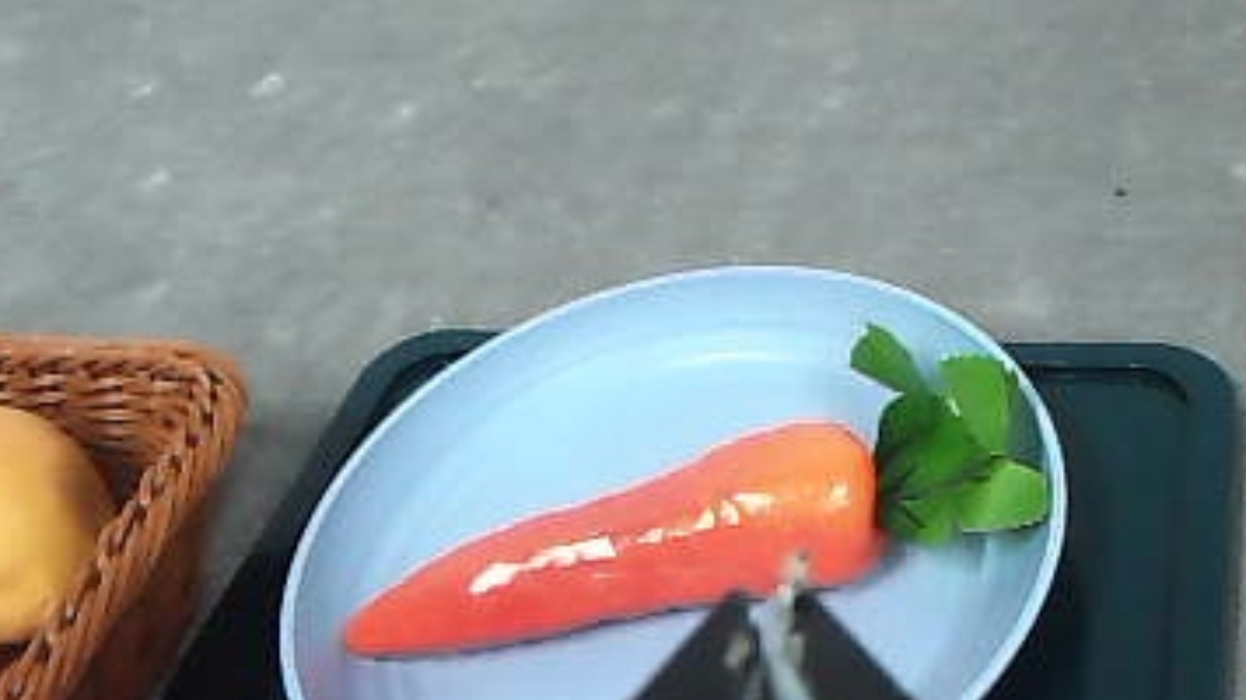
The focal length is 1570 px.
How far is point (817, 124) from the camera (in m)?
0.572
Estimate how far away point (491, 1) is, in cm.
69.7
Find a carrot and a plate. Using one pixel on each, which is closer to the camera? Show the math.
Carrot: pixel (617, 547), depth ≈ 38.4 cm
Plate: pixel (498, 418), depth ≈ 45.4 cm
Compare the depths: 38.4 < 45.4
Closer: carrot
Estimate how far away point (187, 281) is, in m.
0.580
